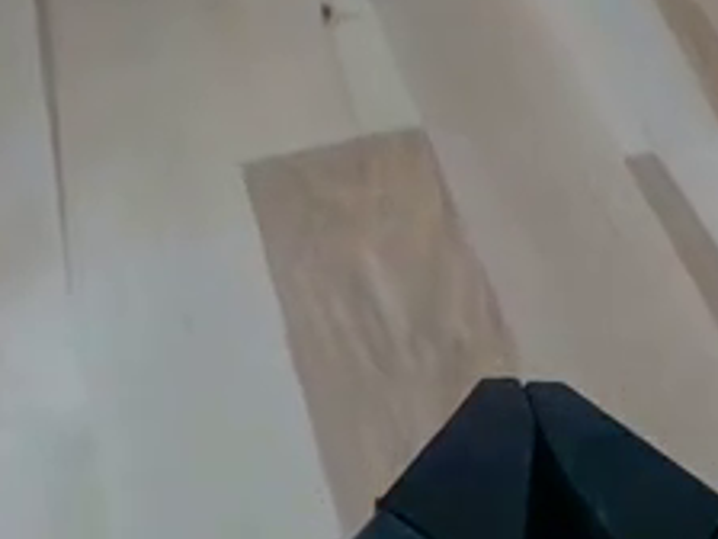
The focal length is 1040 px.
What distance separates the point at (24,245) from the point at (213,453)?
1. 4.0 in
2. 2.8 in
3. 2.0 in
2
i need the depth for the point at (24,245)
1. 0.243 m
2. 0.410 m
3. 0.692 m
1
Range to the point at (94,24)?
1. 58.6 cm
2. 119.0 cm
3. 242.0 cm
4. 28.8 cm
4
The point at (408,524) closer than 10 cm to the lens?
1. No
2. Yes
2
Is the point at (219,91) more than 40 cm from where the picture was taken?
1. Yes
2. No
2
